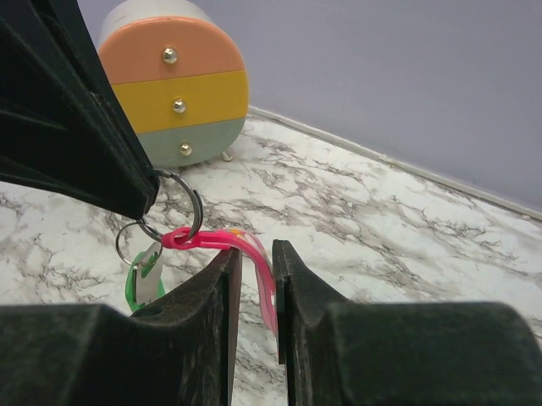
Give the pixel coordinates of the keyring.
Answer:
[213, 240]

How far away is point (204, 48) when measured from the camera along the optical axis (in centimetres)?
47.4

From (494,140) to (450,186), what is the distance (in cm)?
10.1

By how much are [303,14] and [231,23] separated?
0.182 metres

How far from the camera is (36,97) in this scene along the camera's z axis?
0.326 feet

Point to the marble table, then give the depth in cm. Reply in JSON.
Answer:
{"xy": [382, 229], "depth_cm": 51.4}

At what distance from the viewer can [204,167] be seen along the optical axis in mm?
620

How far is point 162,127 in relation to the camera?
52.5 cm

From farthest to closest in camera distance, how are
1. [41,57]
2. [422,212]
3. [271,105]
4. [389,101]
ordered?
[271,105] > [389,101] > [422,212] > [41,57]

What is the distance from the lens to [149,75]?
18.56 inches

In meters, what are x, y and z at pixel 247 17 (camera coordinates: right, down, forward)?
(-0.052, -0.388, 0.686)

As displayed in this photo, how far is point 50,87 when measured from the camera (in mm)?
97

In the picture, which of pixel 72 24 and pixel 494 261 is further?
pixel 494 261

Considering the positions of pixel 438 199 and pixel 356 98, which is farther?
pixel 356 98

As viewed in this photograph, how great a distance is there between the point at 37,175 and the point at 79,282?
37.8 cm

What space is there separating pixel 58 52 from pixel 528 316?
1.731ft

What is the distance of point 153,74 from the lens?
0.472 meters

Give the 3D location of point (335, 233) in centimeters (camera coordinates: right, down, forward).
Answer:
(9.6, 4.3, 50.7)

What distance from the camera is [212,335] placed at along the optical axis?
7.2cm

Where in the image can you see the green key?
[144, 286]
